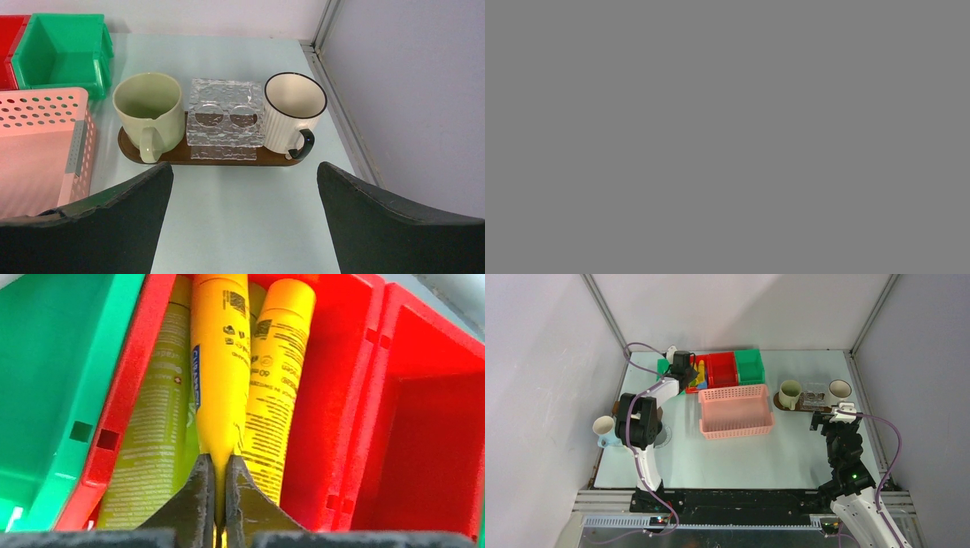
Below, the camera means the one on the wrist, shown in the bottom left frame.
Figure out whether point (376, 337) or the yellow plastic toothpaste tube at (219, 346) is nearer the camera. The yellow plastic toothpaste tube at (219, 346) sits closer.
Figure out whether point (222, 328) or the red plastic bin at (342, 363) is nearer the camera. Point (222, 328) sits closer.
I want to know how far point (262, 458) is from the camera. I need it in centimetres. Estimated at 18.1cm.
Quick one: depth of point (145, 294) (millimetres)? Maybe 146mm.
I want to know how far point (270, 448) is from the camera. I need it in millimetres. Estimated at 183mm.
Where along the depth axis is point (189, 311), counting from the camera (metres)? Roughly 0.196m.
